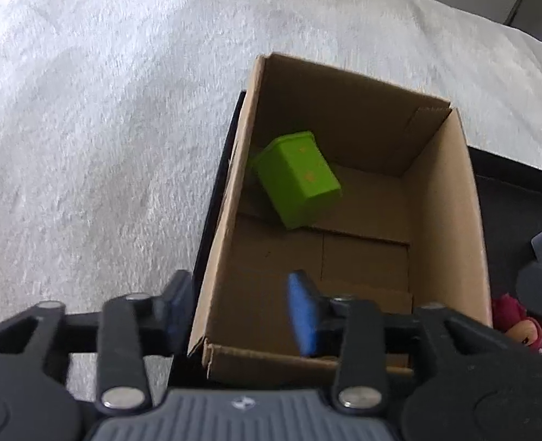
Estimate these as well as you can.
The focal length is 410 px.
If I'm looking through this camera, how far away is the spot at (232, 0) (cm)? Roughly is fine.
50
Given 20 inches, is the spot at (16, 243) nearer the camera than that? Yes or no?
Yes.
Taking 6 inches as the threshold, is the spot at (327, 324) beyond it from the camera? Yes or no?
No.
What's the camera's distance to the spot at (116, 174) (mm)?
313
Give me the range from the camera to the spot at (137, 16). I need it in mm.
450
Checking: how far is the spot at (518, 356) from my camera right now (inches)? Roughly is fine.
3
